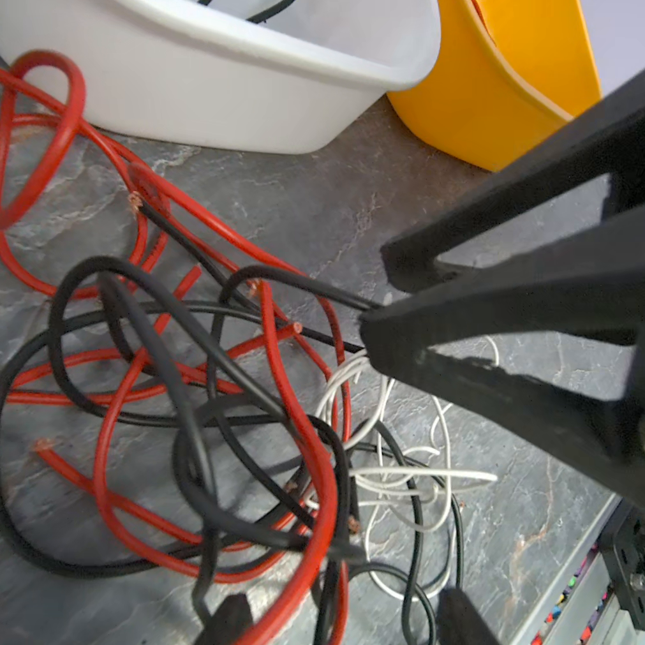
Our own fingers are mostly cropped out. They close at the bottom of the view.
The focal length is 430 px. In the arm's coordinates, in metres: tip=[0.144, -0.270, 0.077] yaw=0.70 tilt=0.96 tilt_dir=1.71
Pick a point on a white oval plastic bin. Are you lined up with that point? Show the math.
White oval plastic bin: at (199, 78)
Going straight down, the gripper lands at: (214, 586)
Gap right in the picture ≈ -0.036 m
Gap up in the picture ≈ 0.134 m
Picture right, in the arm's axes = (cos(yaw), sin(yaw)) = (cos(0.70), sin(0.70)) = (0.765, 0.644)
Picture up, in the arm's axes = (-sin(yaw), cos(yaw)) = (-0.644, 0.765)
Move = gap right × picture right + gap up × picture up = -0.036 × (0.765, 0.644) + 0.134 × (-0.644, 0.765) = (-0.114, 0.079) m
Target = tip + move = (0.144, -0.270) + (-0.114, 0.079) = (0.030, -0.191) m
Distance to move = √((-0.114)² + 0.079²) = 0.139 m
Lined up (within 0.02 m)? 0.139 ≥ 0.02, so no
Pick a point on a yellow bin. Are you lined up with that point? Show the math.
Yellow bin: at (510, 83)
Going straight down, the gripper lands at: (214, 586)
Gap right in the picture ≈ 0.101 m
Gap up in the picture ≈ 0.207 m
Picture right, in the arm's axes = (cos(yaw), sin(yaw)) = (cos(0.70), sin(0.70)) = (0.765, 0.644)
Picture up, in the arm's axes = (-sin(yaw), cos(yaw)) = (-0.644, 0.765)
Move = gap right × picture right + gap up × picture up = 0.101 × (0.765, 0.644) + 0.207 × (-0.644, 0.765) = (-0.056, 0.223) m
Target = tip + move = (0.144, -0.270) + (-0.056, 0.223) = (0.088, -0.047) m
Distance to move = √((-0.056)² + 0.223²) = 0.230 m
Lined up (within 0.02 m)? 0.230 ≥ 0.02, so no
